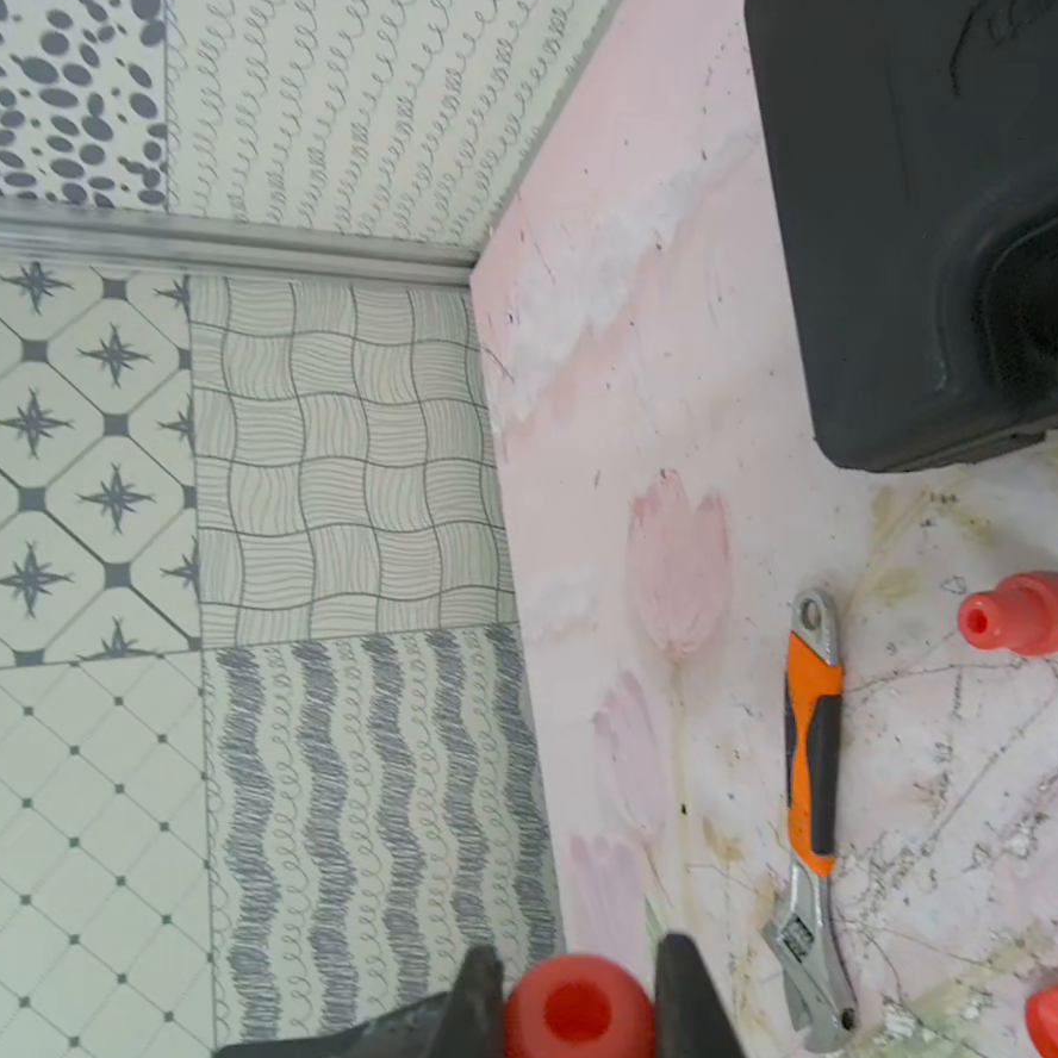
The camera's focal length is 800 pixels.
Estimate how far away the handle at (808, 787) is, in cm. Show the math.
Real size ≈ 9.4 cm
Endpoints: (805, 866), (815, 651)
Size in the image = √((815 − 805)² + (866 − 651)²) = 215 px
Distance from the camera = focal length × real size / size in the image = 800 × 9.4 / 215 = 35.0 cm
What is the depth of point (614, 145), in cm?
52.3
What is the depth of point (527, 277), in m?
0.649
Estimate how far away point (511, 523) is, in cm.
70.5
